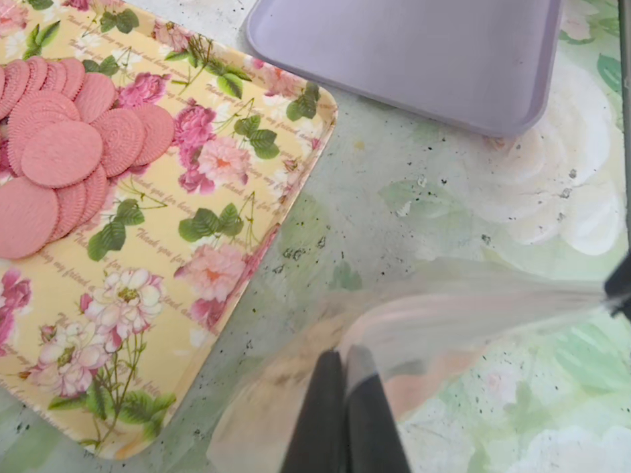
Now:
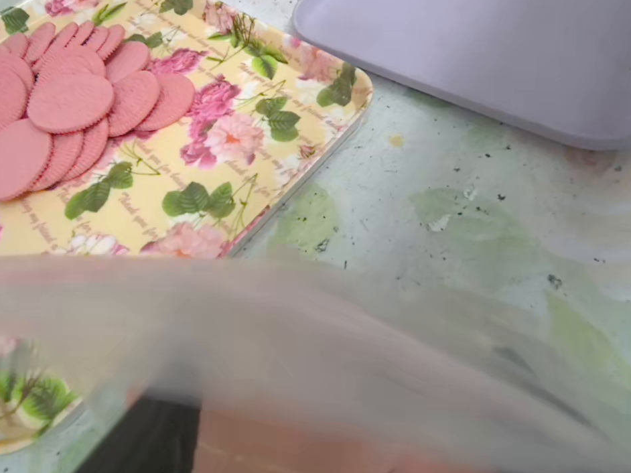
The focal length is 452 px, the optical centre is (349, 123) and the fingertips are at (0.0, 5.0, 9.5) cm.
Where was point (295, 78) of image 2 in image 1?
[262, 95]
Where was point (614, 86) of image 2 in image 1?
[511, 79]
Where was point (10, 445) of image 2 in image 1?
[133, 448]
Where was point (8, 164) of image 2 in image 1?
[17, 223]
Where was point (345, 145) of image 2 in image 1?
[321, 155]
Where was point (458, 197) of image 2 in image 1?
[414, 186]
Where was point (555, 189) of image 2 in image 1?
[479, 169]
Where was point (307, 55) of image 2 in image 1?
[270, 75]
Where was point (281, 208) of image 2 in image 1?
[285, 219]
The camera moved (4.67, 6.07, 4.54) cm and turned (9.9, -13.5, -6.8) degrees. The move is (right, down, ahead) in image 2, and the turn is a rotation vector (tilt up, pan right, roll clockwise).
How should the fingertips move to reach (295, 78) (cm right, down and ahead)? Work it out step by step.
In image 1: (262, 95)
Lens distortion: small
Without the rotation = (262, 95) rotated by (-9.9, 13.5, 6.8) degrees = (369, 170)
Shift in y = 170 − 78 = 92 px
Pixels from centre = 170 − 123 = 47 px
Depth = (focal length × move down − pixels from centre × move ahead) / shift = (452 × 6.07 − 47 × 4.54) / 92 = (2743.64 − 213.38) / 92 = 2530.26 / 92 = 27.5 cm
Right of the camera ≈ -3.3 cm
Down from the camera ≈ -2.5 cm
Offset = (right, down, depth) − fingertips = (-3.3, -2.5, 27.5) − (0.0, 5.0, 9.5) = (-3.3, -7.5, 18.0) cm
Between the fingers? no
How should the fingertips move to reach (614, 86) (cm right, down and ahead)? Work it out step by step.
In image 1: (511, 79)
Lens distortion: small
Without the rotation = (511, 79) rotated by (-9.9, 13.5, 6.8) degrees = (645, 186)
Shift in y = 186 − 86 = 100 px
Pixels from centre = 186 − 123 = 63 px
Depth = (focal length × move down − pixels from centre × move ahead) / shift = (452 × 6.07 − 63 × 4.54) / 100 = (2743.64 − 286.02) / 100 = 2457.62 / 100 = 24.6 cm
Right of the camera = (x − centre x) × depth / focal length = (614 − 349) × 24.6 / 452 = 14.4 cm
Down from the camera = (y − centre y) × depth / focal length = (86 − 123) × 24.6 / 452 = -2.0 cm
Offset = (right, down, depth) − fingertips = (14.4, -2.0, 24.6) − (0.0, 5.0, 9.5) = (14.4, -7.0, 15.1) cm
Between the fingers? no
